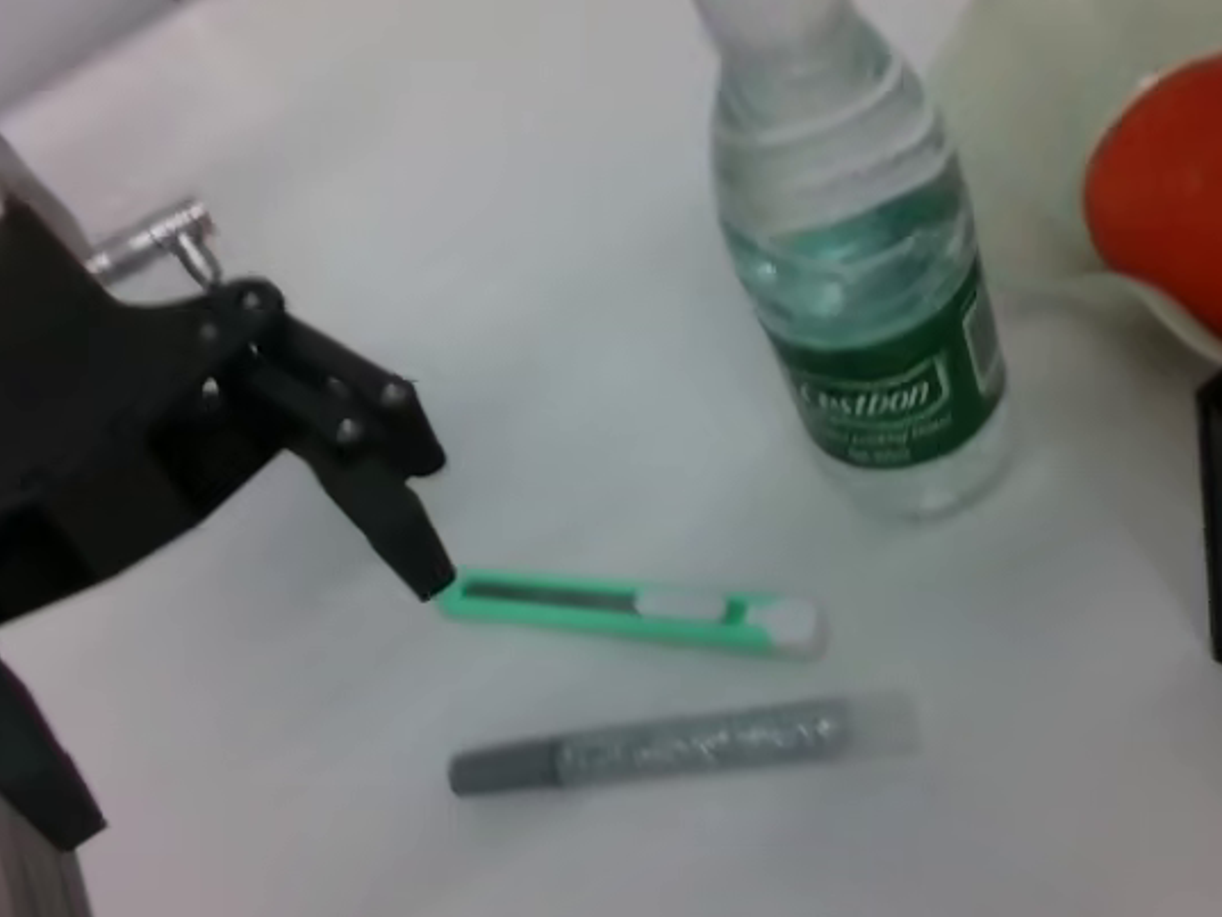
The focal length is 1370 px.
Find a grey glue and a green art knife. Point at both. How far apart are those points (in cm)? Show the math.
Grey glue: pixel (661, 747), depth ≈ 36.8 cm
Green art knife: pixel (629, 613), depth ≈ 40.1 cm
Gap across the image ≈ 3.5 cm
Depth gap = 40.1 − 36.8 = 3.3 cm
Distance = √(gap across the image² + depth gap²) = √(3.5² + 3.3²) = 4.8 cm
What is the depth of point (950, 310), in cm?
33.5
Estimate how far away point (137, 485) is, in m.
0.256
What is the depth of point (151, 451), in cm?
25.8
